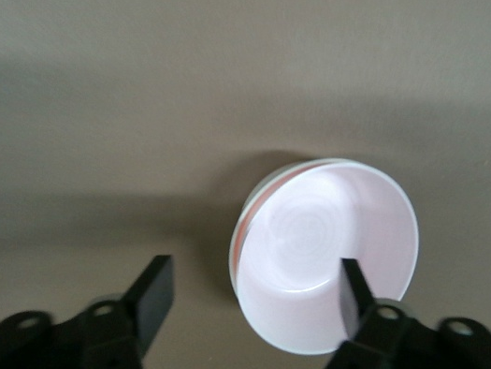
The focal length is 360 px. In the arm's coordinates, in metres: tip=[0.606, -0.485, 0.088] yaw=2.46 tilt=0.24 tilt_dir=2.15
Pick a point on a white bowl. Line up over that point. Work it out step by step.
White bowl: pixel (258, 201)
Where the gripper would land: (243, 247)
Error right in the picture ≈ 0.011 m
Error up in the picture ≈ 0.023 m
Picture right, in the arm's axes = (cos(yaw), sin(yaw)) = (cos(2.46), sin(2.46)) = (-0.777, 0.630)
Picture up, in the arm's axes = (-sin(yaw), cos(yaw)) = (-0.630, -0.777)
Move = error right × picture right + error up × picture up = 0.011 × (-0.777, 0.630) + 0.023 × (-0.630, -0.777) = (-0.023, -0.011) m
Target = tip + move = (0.606, -0.485) + (-0.023, -0.011) = (0.583, -0.496) m
Distance to move = √((-0.023)² + (-0.011)²) = 0.025 m
Lined up before the move (within 0.02 m)? 0.025 ≥ 0.02, so no
